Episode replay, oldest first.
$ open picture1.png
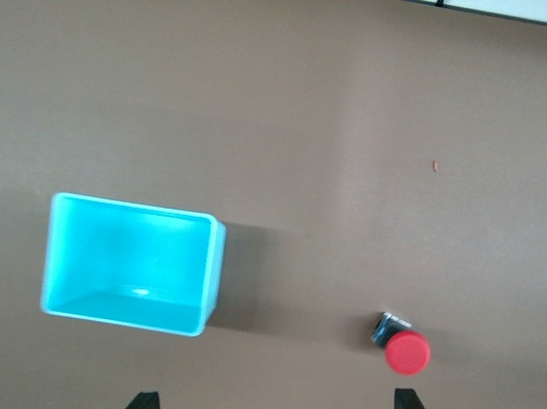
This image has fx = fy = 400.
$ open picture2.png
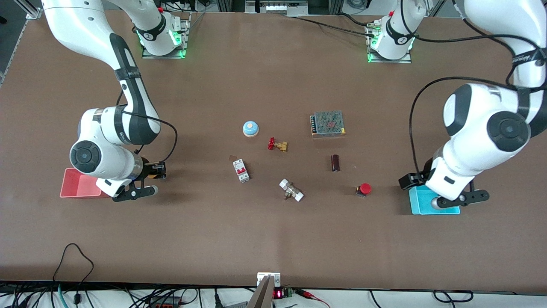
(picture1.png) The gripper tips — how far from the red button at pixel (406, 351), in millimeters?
About 199mm
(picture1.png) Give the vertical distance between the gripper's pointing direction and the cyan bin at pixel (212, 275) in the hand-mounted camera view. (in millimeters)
21mm up
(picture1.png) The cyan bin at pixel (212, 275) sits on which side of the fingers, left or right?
Left
